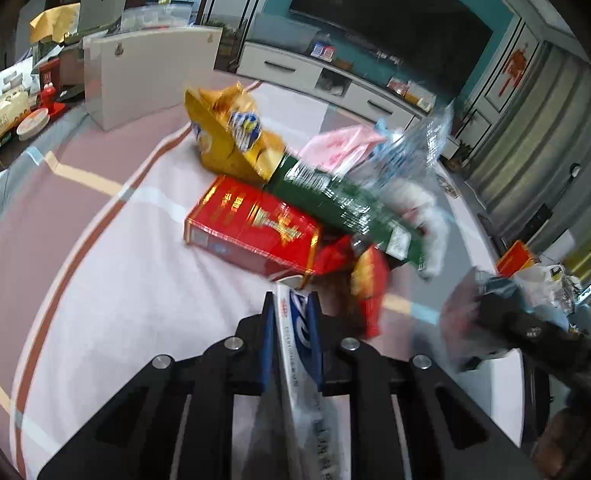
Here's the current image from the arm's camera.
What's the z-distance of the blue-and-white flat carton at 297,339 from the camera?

about 0.099 metres

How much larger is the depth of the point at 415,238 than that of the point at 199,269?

about 0.035 metres

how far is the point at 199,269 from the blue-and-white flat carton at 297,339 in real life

about 0.088 metres

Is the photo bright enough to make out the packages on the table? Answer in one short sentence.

Yes, the scene is lit well enough to see the packages clearly.

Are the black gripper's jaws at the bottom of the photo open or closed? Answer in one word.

Closed

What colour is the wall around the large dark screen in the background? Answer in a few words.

Teal or blue-green

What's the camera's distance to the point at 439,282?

about 0.234 metres

